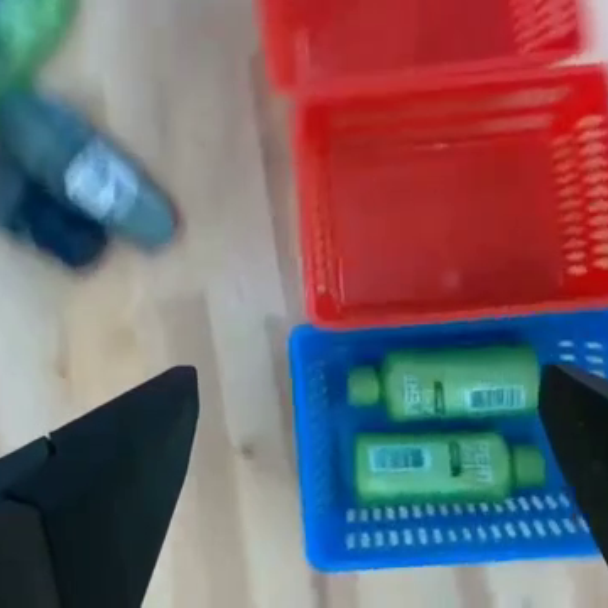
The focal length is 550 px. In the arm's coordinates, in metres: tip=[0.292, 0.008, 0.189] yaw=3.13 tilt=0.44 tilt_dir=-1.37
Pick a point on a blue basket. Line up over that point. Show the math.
Blue basket: pixel (455, 433)
Where the gripper would land: (383, 359)
Gap right in the image ≈ 0.037 m
Gap up in the image ≈ -0.039 m
Image right, in the arm's axes = (cos(yaw), sin(yaw)) = (cos(3.13), sin(3.13)) = (-1.000, 0.012)
Image up, in the arm's axes = (-sin(yaw), cos(yaw)) = (-0.012, -1.000)
Move = gap right * image right + gap up * image up = 0.037 * (-1.000, 0.012) + (-0.039) * (-0.012, -1.000) = (-0.037, 0.039) m
Goal = tip + move = (0.292, 0.008) + (-0.037, 0.039) = (0.255, 0.047) m
Distance to move = sqrt((-0.037)^2 + 0.039^2) = 0.054 m
Lined up already (within 0.02 m)? 0.054 >= 0.02, so no
